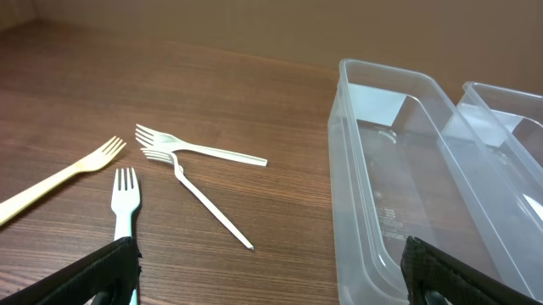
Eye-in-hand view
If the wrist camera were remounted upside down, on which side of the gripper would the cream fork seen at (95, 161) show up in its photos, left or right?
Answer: right
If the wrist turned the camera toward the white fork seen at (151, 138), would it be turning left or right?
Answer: left
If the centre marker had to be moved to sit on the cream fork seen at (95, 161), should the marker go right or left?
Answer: left
